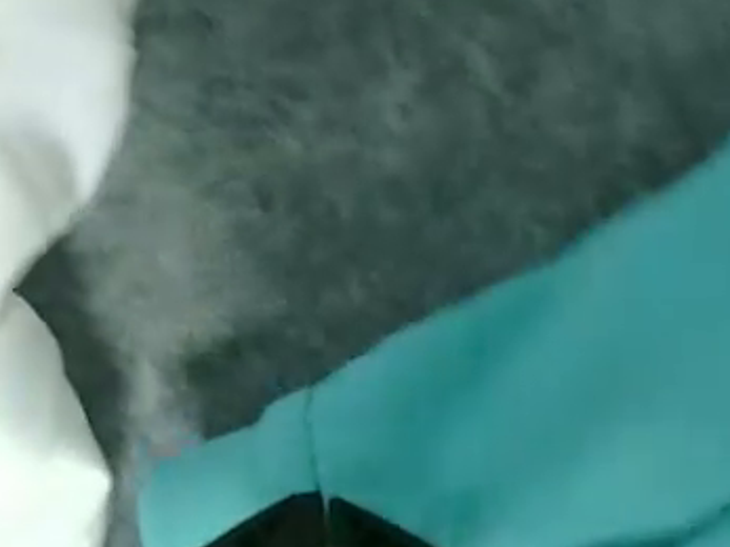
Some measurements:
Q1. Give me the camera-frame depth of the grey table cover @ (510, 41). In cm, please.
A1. Its depth is about 13.5 centimeters.

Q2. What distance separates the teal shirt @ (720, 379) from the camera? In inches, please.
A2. Maybe 5.0 inches.

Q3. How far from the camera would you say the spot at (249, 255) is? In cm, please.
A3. I'd say 14.5 centimeters.

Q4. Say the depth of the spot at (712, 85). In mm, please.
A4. About 135 millimeters from the camera.

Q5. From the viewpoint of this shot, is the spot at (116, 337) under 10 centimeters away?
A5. no

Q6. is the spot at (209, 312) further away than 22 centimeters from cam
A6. no

